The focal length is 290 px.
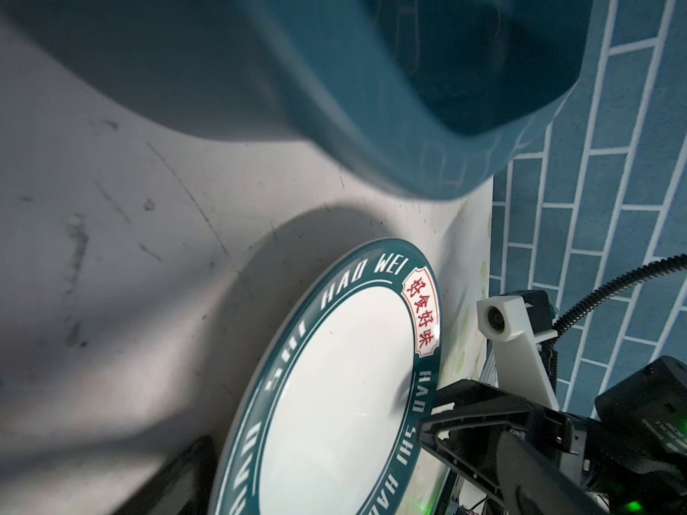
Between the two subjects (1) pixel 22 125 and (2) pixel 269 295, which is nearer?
(1) pixel 22 125

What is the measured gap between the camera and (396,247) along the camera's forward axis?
134mm

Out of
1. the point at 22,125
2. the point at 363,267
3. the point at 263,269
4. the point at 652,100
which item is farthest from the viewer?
the point at 652,100

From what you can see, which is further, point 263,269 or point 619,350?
point 619,350

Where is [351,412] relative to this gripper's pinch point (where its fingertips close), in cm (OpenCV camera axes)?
(0.0, 2.4, 6.4)

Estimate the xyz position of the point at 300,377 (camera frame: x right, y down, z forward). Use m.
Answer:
(-0.017, 0.046, 0.115)

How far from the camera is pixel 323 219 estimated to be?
0.123 metres

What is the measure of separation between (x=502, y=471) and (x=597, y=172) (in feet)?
1.302

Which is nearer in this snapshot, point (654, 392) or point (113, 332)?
point (113, 332)

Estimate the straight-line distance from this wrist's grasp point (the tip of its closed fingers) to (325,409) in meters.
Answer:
0.046

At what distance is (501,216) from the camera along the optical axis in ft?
1.419

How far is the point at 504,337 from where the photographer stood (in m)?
0.212

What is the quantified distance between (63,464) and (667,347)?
60.8cm

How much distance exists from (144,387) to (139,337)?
0.042 feet

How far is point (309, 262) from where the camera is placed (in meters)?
0.120

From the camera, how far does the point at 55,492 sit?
0.210ft

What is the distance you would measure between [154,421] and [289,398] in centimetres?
4.6

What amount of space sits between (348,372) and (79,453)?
103 millimetres

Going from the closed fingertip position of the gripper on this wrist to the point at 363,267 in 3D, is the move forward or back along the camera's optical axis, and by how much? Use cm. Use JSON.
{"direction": "forward", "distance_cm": 3.1}

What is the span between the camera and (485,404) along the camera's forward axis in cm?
20.1

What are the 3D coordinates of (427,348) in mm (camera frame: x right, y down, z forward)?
(62, 64, 208)

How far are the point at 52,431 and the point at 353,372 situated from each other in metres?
0.113

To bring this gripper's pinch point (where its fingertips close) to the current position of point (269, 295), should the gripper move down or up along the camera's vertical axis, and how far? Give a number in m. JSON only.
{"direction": "up", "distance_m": 0.043}

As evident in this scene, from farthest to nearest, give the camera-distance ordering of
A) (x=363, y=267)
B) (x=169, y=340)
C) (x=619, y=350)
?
(x=619, y=350), (x=363, y=267), (x=169, y=340)

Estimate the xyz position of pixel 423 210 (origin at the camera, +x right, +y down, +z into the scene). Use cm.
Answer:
(5.7, -3.0, 20.3)

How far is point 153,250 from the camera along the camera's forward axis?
76mm

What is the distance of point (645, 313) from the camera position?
0.374 m
